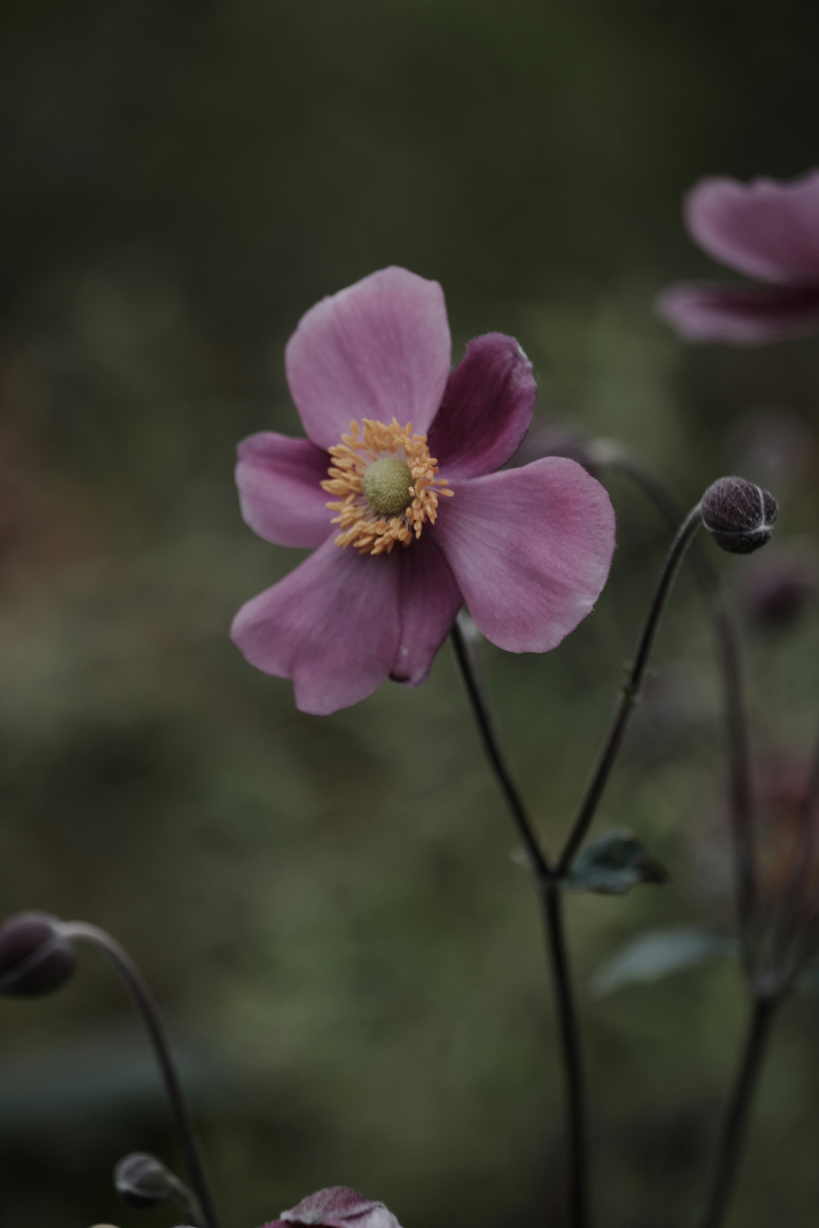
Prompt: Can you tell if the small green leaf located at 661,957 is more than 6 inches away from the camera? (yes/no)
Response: yes

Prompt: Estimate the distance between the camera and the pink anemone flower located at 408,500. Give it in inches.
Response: Depth: 8.7 inches.

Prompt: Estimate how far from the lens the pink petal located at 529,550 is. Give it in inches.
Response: 8.1 inches or so.

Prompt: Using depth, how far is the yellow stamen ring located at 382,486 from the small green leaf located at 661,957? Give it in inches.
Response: approx 4.5 inches

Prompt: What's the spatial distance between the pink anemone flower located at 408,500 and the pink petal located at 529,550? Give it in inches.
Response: About 0.9 inches apart.

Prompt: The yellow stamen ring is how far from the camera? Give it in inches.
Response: I'd estimate 8.6 inches.

